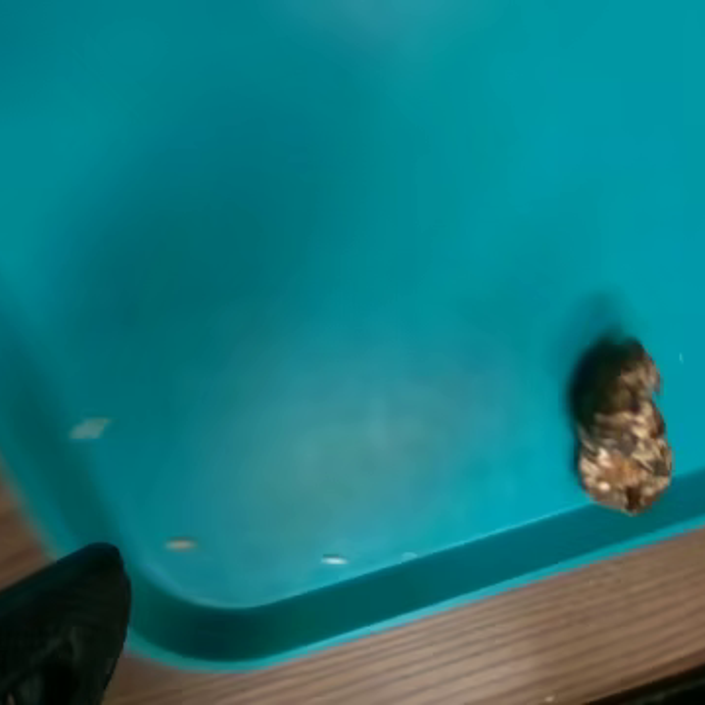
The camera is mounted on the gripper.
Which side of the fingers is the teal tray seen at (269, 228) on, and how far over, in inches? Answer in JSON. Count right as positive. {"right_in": -1.9}
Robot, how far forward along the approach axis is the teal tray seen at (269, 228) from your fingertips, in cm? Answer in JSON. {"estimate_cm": 10.9}
